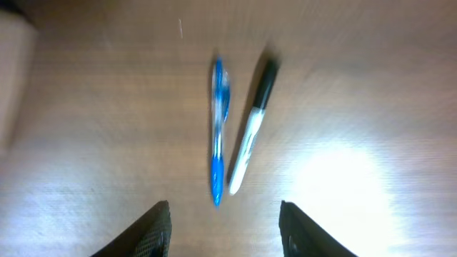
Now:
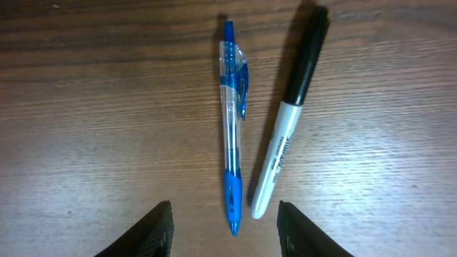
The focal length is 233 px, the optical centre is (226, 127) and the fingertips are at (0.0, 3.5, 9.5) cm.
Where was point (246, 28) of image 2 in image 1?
[229, 61]
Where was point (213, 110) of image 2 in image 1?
[205, 114]
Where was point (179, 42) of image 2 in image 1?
[186, 63]
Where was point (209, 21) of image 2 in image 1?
[207, 51]
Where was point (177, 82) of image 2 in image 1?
[181, 91]
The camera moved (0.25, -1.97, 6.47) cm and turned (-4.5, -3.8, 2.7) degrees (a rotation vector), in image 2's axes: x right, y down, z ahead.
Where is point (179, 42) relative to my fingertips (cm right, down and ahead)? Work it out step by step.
Same point in image 1: (186, 63)
Lens distortion: small
Corrected for the turn = (186, 63) rotated by (4.5, 3.8, -2.7) degrees = (198, 45)
Disparity in x = 198 - 179 = 19 px
Pixels from centre = 198 - 226 = -28 px
Depth = (focal length * move right - pixels from centre * move ahead) / disparity = (233 * 0.25 - (-28) * 6.47) / 19 = (58.25 - (-181.16)) / 19 = 239.41 / 19 = 12.6 cm
Right of the camera = (x - centre x) * depth / focal length = (179 - 226) * 12.6 / 233 = -2.5 cm
Down from the camera = (y - centre y) * depth / focal length = (42 - 127) * 12.6 / 233 = -4.6 cm
From the fingertips = (right, down, depth) - fingertips = (-2.5, -4.6, 12.6) - (0.0, 3.5, 9.5) = (-2.5, -8.1, 3.1) cm
Between the fingers? no
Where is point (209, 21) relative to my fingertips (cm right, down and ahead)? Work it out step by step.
Same point in image 1: (207, 51)
Lens distortion: small, but there's too little parallax to triangulate reliably
Depth ≈ 13.0 cm
Right of the camera = (x - centre x) * depth / focal length = (209 - 226) * 13.0 / 233 = -0.9 cm
Down from the camera = (y - centre y) * depth / focal length = (21 - 127) * 13.0 / 233 = -5.9 cm
From the fingertips = (right, down, depth) - fingertips = (-0.9, -5.9, 13.0) - (0.0, 3.5, 9.5) = (-0.9, -9.4, 3.5) cm
Between the fingers? no
